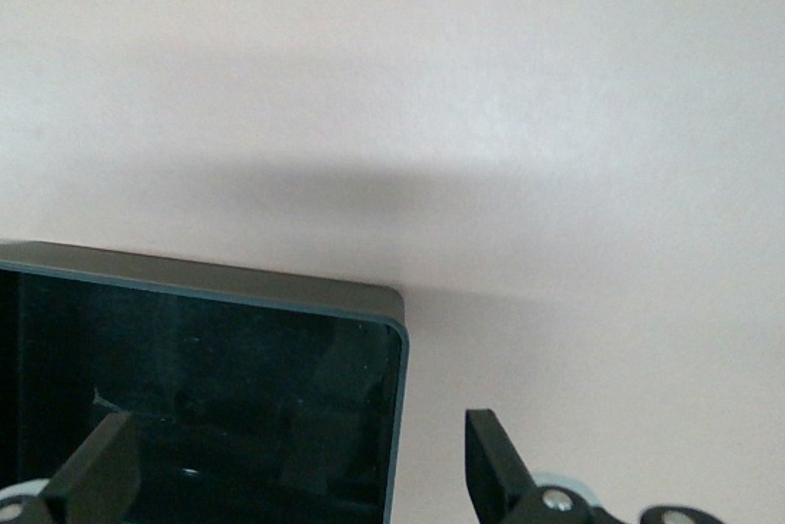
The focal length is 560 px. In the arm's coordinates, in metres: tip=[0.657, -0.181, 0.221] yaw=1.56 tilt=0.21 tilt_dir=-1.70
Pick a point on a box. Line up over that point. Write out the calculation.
Box: at (260, 379)
Going straight down, the gripper lands at: (389, 273)
Gap right in the image ~ -0.095 m
Gap up in the image ~ -0.082 m
Image right, in the arm's axes = (cos(yaw), sin(yaw)) = (cos(1.56), sin(1.56)) = (0.011, 1.000)
Image up, in the arm's axes = (-sin(yaw), cos(yaw)) = (-1.000, 0.011)
Move = gap right * image right + gap up * image up = -0.095 * (0.011, 1.000) + (-0.082) * (-1.000, 0.011) = (0.081, -0.096) m
Goal = tip + move = (0.657, -0.181) + (0.081, -0.096) = (0.738, -0.277) m
Distance to move = sqrt(0.081**2 + (-0.096)**2) = 0.126 m
Already lined up (within 0.02 m)? 0.126 >= 0.02, so no
